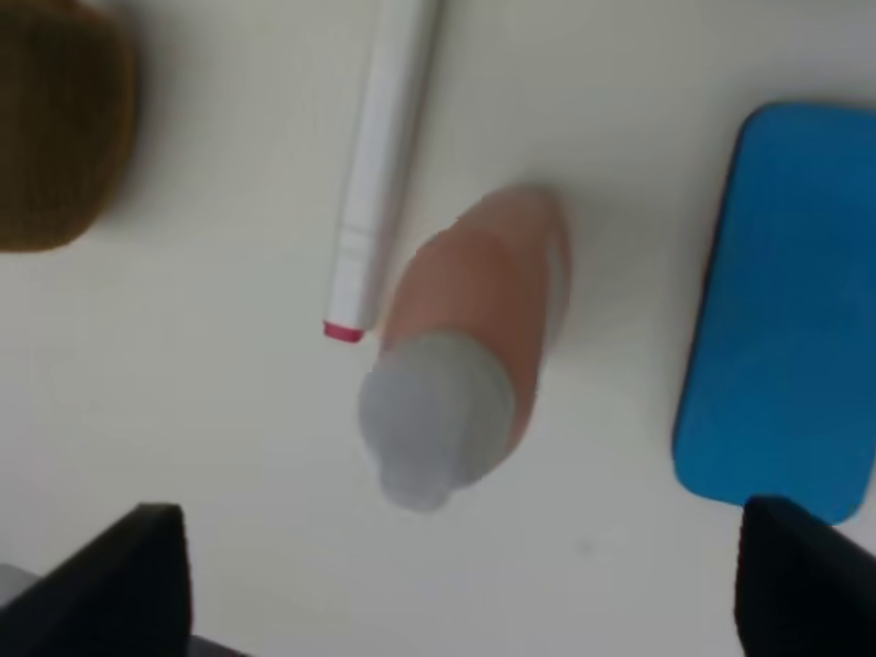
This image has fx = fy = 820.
To put the blue eraser dead centre, is aiming the camera a bit more to the left the correct fix?
no
If I tell someone standing where the camera is to look left of the pink bottle located at <472, 322> to find the blue eraser, is that correct advice?
no
